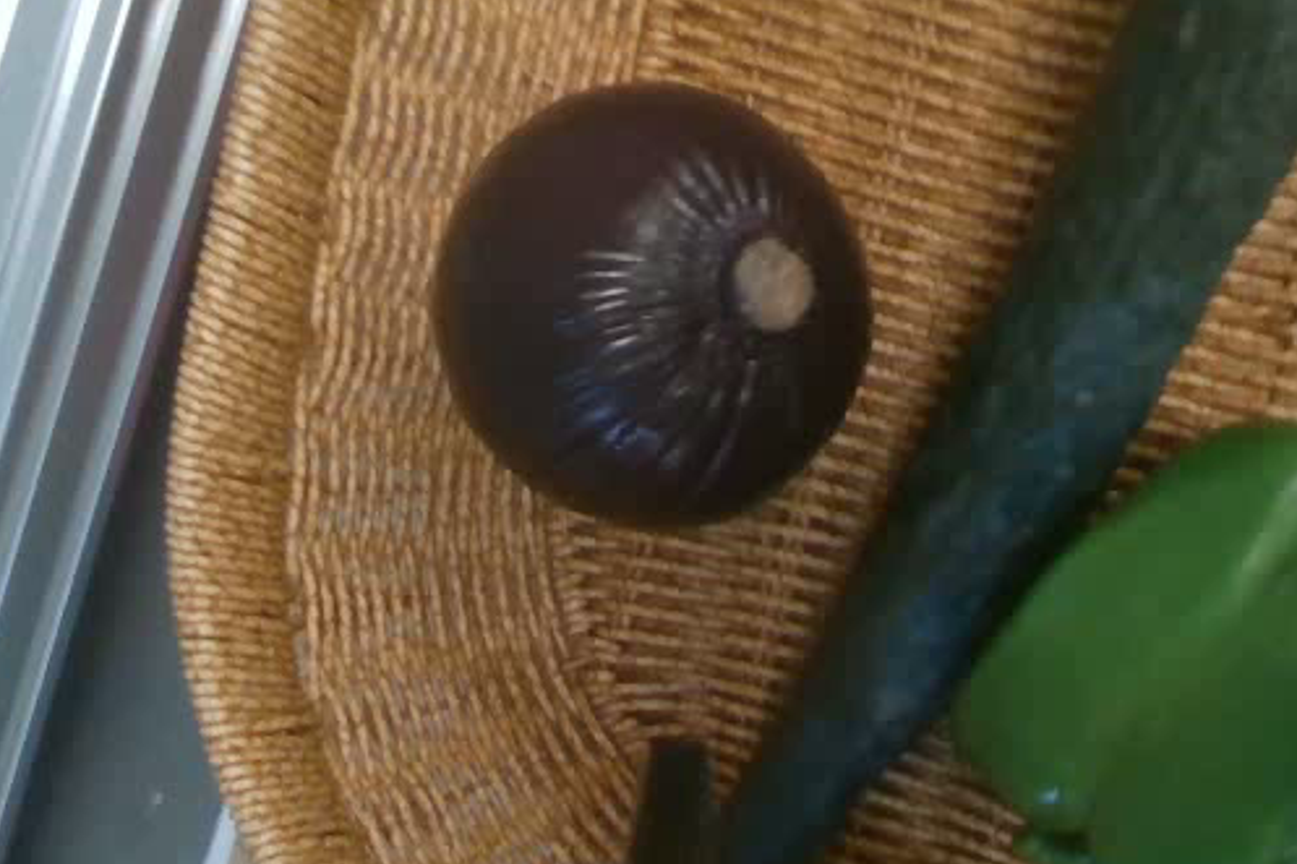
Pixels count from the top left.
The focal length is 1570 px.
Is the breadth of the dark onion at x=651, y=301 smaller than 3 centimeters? no
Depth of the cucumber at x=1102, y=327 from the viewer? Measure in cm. Maybe 26.9 centimeters.
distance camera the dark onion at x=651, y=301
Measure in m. Close to 0.268 meters.
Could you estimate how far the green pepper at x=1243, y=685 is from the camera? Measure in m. The green pepper at x=1243, y=685 sits about 0.244 meters away.
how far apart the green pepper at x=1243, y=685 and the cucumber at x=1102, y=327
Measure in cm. They're about 6.5 centimeters apart.
